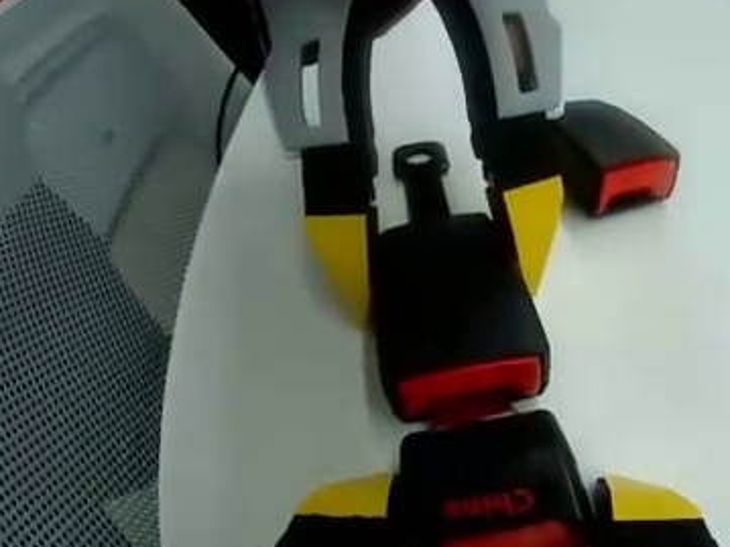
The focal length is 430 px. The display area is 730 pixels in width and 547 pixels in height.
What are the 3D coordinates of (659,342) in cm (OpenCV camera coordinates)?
(11.8, 2.8, 14.4)

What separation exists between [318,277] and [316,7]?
0.406 feet

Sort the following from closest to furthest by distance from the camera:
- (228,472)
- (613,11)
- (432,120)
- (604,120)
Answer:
1. (228,472)
2. (604,120)
3. (432,120)
4. (613,11)

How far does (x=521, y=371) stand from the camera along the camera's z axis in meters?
0.123

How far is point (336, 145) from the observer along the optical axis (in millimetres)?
130

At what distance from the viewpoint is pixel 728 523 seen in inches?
3.53

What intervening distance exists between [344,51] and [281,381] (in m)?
0.125

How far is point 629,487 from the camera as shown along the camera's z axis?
82 millimetres

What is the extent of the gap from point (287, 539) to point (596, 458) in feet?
0.350

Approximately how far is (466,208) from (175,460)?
179 mm

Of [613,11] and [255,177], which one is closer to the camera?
[255,177]

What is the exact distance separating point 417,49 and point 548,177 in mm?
274

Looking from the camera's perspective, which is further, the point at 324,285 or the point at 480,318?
the point at 324,285

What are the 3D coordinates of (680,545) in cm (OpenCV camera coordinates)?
(5.8, 5.4, 5.5)

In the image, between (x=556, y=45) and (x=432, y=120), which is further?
(x=432, y=120)

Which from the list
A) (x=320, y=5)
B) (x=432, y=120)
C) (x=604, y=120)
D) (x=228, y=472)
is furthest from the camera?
(x=432, y=120)

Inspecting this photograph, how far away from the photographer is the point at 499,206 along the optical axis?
5.58 inches

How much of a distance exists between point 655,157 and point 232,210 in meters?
0.235

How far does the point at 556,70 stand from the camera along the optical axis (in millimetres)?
119

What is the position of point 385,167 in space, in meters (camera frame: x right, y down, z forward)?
(0.010, -0.060, 0.241)

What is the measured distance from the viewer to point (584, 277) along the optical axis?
17.3 centimetres

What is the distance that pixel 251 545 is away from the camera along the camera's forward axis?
0.131m

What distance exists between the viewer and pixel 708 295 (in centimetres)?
15.1
